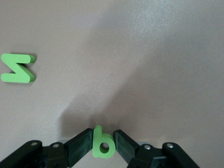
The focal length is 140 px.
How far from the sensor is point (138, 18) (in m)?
0.141

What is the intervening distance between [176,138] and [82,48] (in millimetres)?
141

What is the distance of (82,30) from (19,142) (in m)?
0.144

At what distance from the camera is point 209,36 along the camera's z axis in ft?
0.458

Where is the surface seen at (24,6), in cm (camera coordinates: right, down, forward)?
(-9.4, -8.5, 14.4)

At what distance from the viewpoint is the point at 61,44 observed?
14.5 centimetres

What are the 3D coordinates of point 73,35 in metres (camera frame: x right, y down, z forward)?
(-0.043, -0.054, 0.144)

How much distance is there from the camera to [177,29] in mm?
140

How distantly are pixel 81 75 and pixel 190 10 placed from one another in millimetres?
132

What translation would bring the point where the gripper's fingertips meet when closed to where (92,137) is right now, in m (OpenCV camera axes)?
(-0.012, -0.006, -0.018)

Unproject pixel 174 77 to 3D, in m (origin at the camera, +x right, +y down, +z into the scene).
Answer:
(0.065, -0.008, 0.143)

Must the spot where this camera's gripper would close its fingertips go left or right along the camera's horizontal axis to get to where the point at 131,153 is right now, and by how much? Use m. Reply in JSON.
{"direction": "right", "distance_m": 0.024}

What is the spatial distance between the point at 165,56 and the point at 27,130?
0.173 m

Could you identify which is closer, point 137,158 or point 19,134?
point 137,158

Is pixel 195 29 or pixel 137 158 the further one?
pixel 195 29

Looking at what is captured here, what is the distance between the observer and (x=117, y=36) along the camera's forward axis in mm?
143

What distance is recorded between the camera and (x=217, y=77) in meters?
0.141

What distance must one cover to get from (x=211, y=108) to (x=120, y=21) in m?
0.135

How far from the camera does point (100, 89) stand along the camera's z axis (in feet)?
0.481

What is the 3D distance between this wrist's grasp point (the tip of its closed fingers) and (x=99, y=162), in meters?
0.028

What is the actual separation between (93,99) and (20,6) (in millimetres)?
127

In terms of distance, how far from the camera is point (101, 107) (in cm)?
14.8

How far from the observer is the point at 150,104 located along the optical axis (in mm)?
145

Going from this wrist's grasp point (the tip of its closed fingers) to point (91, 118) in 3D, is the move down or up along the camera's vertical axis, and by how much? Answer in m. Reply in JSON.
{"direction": "up", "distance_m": 0.026}
